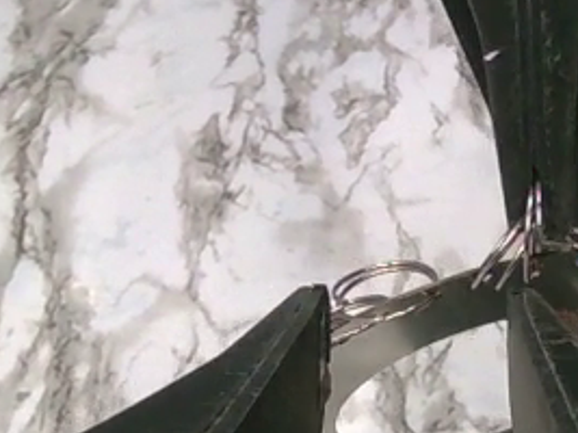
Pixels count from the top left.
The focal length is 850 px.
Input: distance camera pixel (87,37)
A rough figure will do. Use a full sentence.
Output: The distance between the lens and pixel (87,37) is 25 inches.
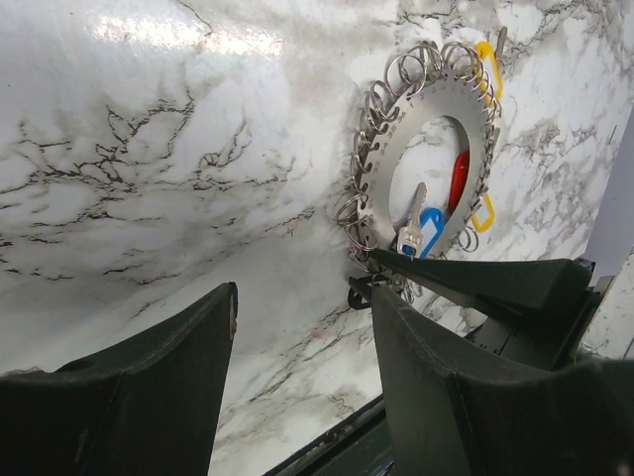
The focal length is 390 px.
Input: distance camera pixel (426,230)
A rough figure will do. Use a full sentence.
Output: The distance between the lens and pixel (426,230) is 11 inches.
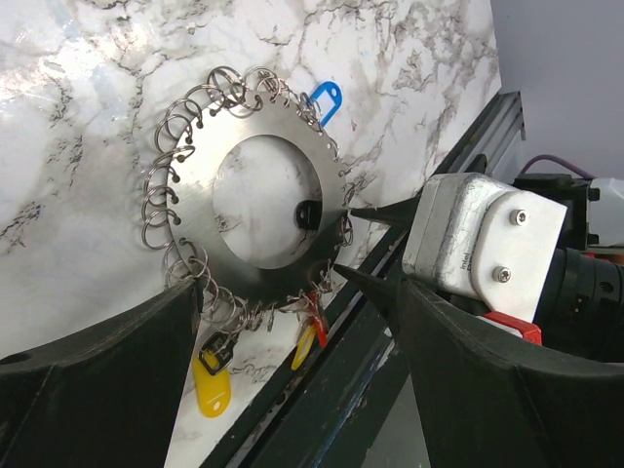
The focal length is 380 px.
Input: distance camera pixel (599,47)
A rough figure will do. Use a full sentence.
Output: The distance between the lens and pixel (599,47) is 22 inches.
